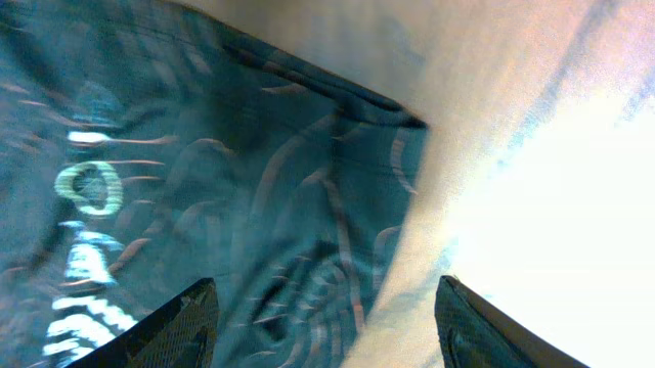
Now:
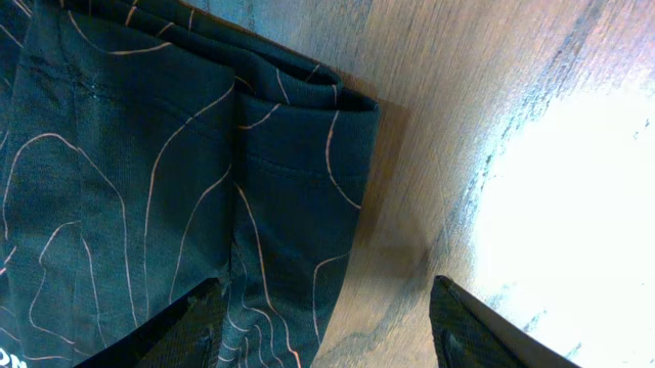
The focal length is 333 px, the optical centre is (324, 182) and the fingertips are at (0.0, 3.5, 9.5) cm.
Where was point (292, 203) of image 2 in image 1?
[367, 187]
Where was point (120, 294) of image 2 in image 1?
[226, 261]
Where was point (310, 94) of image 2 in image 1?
[384, 117]
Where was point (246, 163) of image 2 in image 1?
[336, 160]
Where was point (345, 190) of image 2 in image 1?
[404, 180]
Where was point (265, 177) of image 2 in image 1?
[349, 170]
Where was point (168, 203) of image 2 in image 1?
[277, 189]
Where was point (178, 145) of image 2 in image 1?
[291, 148]
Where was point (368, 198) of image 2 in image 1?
[419, 186]
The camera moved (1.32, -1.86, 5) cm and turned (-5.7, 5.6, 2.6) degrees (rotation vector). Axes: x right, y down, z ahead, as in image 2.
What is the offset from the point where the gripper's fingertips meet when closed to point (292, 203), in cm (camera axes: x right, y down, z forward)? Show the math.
Same point in image 1: (367, 187)
Lens distortion: small
Corrected for the turn = (367, 187) rotated by (5.7, -5.6, -2.6) degrees = (334, 153)
Parallax in y = 153 - 203 = -50 px
Pixels from centre = 153 - 182 = -29 px
Depth = (focal length · move down - pixels from centre · move ahead) / parallax = (333 · (-1.86) - (-29) · 5) / (-50) = (-619.38 - (-145)) / (-50) = -474.38 / (-50) = 9.5 cm
Right of the camera = (x - centre x) · depth / focal length = (292 - 324) · 9.5 / 333 = -0.9 cm
Down from the camera = (y - centre y) · depth / focal length = (203 - 182) · 9.5 / 333 = 0.6 cm
Offset = (right, down, depth) - fingertips = (-0.9, 0.6, 9.5) - (0.0, 3.5, 9.5) = (-0.9, -2.9, 0.0) cm
Between the fingers? no
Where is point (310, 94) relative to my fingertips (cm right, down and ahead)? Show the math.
Same point in image 1: (384, 117)
Lens distortion: small
Corrected for the turn = (384, 117) rotated by (5.7, -5.6, -2.6) degrees = (348, 81)
Parallax in x = 348 - 310 = 38 px
Pixels from centre = 348 - 324 = 24 px
Depth = (focal length · move right - pixels from centre · move ahead) / parallax = (333 · 1.32 - 24 · 5) / 38 = (439.56 - 120) / 38 = 319.56 / 38 = 8.4 cm
Right of the camera = (x - centre x) · depth / focal length = (310 - 324) · 8.4 / 333 = -0.4 cm
Down from the camera = (y - centre y) · depth / focal length = (94 - 182) · 8.4 / 333 = -2.2 cm
Offset = (right, down, depth) - fingertips = (-0.4, -2.2, 8.4) - (0.0, 3.5, 9.5) = (-0.4, -5.7, -1.1) cm
Between the fingers? no
